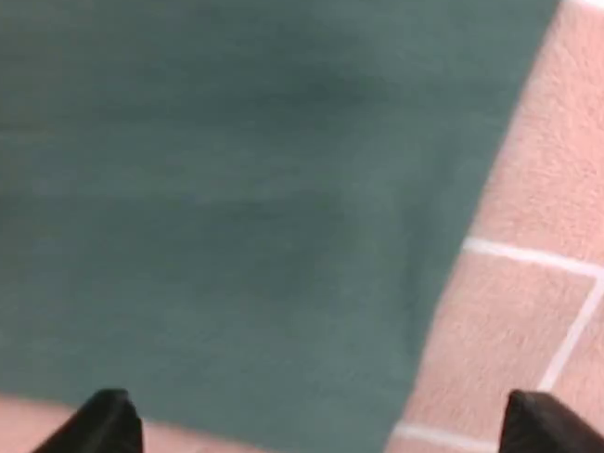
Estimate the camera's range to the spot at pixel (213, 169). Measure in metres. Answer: 0.14
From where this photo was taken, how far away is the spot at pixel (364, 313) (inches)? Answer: 6
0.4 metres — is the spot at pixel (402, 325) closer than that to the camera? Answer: yep
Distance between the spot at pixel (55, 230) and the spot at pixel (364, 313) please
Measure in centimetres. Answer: 6
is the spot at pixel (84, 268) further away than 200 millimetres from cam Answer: nope
